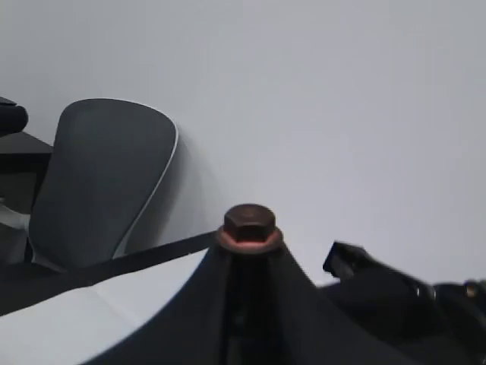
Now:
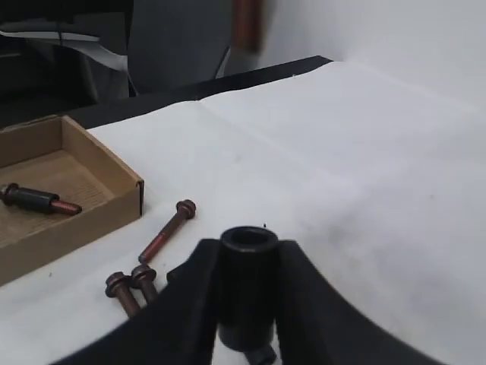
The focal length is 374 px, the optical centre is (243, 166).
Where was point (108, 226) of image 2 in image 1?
out of view
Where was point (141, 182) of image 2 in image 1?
out of view
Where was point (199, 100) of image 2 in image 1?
[92, 286]
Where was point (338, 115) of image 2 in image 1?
hidden
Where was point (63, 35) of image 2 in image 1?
out of view
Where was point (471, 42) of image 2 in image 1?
[329, 235]
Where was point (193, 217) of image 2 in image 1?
out of view
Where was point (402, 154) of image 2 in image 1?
hidden
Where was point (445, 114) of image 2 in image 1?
hidden
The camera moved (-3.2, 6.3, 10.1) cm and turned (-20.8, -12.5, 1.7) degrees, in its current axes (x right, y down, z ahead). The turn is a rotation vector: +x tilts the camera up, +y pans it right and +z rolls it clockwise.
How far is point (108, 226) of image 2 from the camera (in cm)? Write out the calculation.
Match in image 1: out of view, so can't triangulate
Estimated depth ≈ 32.6 cm
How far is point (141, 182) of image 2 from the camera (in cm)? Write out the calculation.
Match in image 1: out of view, so can't triangulate
Estimated depth ≈ 33.3 cm
